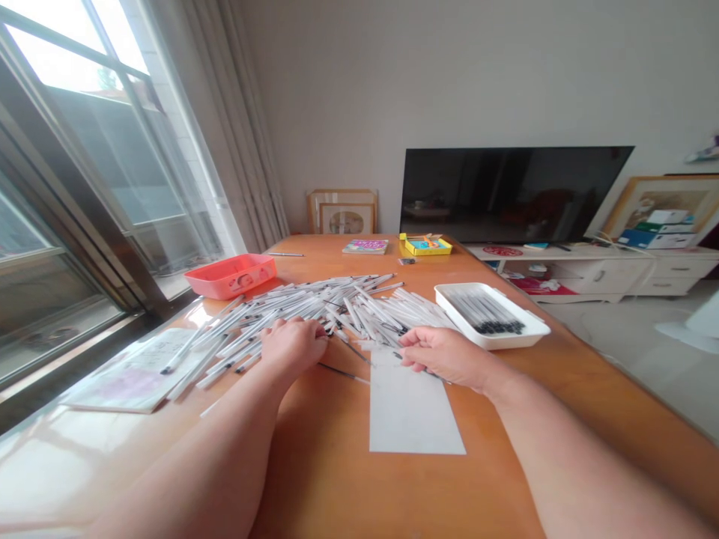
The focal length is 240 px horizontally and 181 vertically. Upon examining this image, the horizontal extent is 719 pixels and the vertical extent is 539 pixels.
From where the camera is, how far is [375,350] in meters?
0.396

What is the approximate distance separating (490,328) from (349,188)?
162.0cm

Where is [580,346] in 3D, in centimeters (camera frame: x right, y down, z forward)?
(37.9, 17.5, 39.8)

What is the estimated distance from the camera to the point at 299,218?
1.810 meters

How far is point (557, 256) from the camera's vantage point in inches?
64.74

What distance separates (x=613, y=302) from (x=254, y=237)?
8.517ft

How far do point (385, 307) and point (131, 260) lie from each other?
0.928 m

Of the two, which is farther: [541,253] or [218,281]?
[541,253]

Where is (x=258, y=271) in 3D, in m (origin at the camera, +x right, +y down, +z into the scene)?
(-0.274, 0.008, 0.654)

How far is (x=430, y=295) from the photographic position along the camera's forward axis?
0.574 m

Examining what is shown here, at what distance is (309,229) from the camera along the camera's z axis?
1794mm

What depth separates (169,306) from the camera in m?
0.984

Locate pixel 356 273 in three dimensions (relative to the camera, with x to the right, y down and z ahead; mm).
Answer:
(-7, 16, 736)

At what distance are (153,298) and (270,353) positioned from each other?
91.6cm

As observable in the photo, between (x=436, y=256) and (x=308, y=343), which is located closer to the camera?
(x=308, y=343)

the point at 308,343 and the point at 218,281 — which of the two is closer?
the point at 308,343

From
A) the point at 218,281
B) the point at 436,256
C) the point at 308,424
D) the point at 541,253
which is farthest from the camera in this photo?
the point at 541,253

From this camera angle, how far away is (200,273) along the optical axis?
651 mm

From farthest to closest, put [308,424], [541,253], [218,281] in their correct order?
1. [541,253]
2. [218,281]
3. [308,424]

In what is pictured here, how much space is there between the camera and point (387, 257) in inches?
34.46

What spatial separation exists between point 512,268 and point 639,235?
963 mm

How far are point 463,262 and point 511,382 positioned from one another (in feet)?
2.141

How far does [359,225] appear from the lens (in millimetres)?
1725
